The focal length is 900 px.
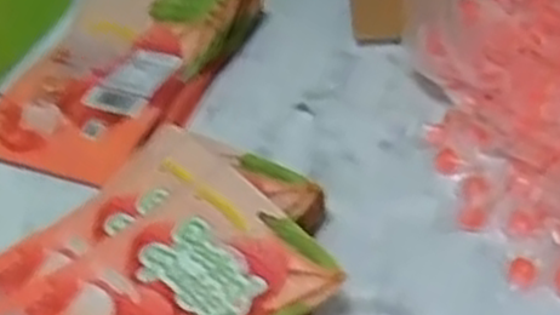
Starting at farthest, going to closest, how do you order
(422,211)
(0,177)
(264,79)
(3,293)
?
(264,79) → (0,177) → (422,211) → (3,293)

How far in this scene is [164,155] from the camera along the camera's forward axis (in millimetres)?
720

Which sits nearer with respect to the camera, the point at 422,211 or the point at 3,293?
the point at 3,293

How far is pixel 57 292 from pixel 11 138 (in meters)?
0.221

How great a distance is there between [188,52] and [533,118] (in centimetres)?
34.3

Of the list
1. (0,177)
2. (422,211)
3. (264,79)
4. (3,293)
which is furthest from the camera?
(264,79)

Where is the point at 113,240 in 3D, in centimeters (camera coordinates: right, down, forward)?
(-12.3, 6.2, 67.6)

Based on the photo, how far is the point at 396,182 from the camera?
75.8 cm

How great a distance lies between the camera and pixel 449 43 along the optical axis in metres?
0.789

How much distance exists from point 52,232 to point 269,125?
0.757ft

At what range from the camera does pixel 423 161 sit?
78.1 centimetres

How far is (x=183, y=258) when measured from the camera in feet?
2.139

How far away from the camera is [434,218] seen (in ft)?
2.380

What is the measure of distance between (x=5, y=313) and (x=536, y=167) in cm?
42.2

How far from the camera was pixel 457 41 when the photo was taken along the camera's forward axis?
788mm

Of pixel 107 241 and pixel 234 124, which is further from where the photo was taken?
pixel 234 124

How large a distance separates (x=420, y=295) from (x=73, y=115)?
1.172 feet

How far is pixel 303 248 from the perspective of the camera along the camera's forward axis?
2.100ft

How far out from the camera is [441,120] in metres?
0.800

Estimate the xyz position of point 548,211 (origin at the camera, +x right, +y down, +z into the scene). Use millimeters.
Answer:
(210, 42, 689)

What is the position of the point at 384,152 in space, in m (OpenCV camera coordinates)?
(0.094, -0.005, 0.795)

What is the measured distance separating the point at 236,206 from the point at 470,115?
9.63 inches
